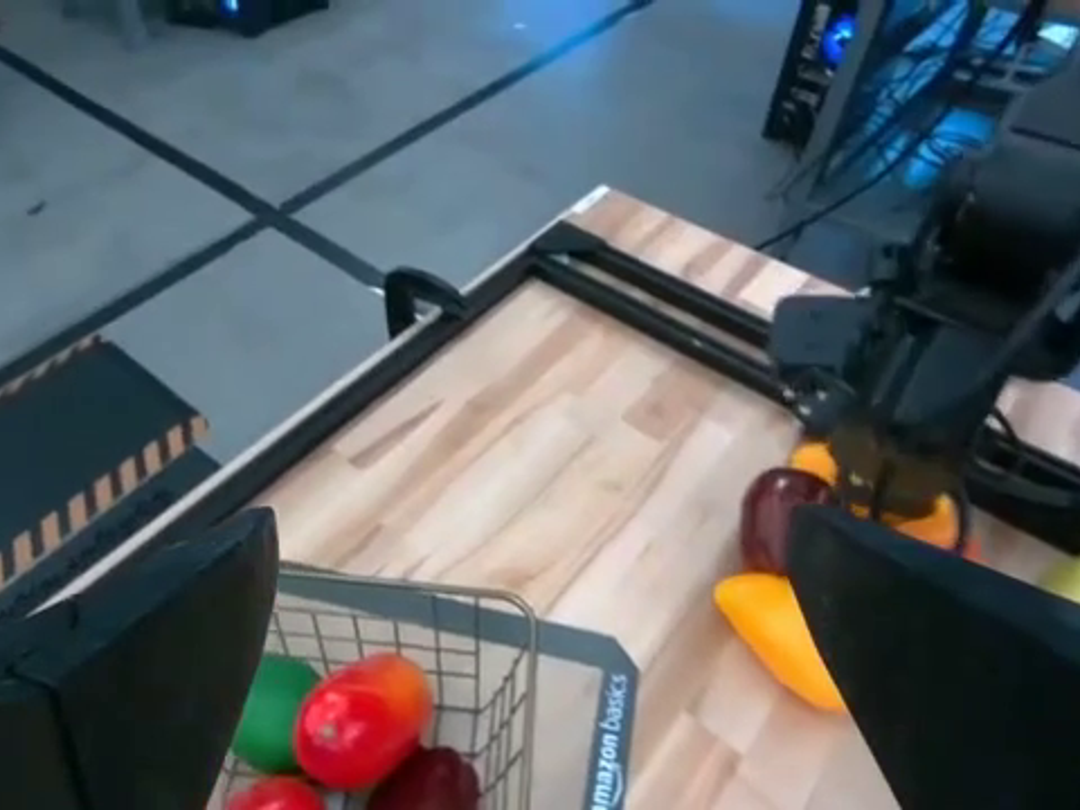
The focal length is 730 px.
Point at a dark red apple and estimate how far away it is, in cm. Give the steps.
Pixel: (786, 487)
Endpoints: (745, 563), (804, 473)
Apparent size = sqrt((804 - 745)^2 + (563 - 473)^2) = 108 px
Real size: about 8.0 cm
Depth = focal length * real size / apparent size = 730 * 8.0 / 108 = 54.1 cm
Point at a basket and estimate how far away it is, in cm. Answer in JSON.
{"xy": [347, 617], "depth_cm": 53.3}
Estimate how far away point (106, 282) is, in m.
2.16
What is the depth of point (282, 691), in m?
0.45
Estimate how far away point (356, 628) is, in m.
0.52
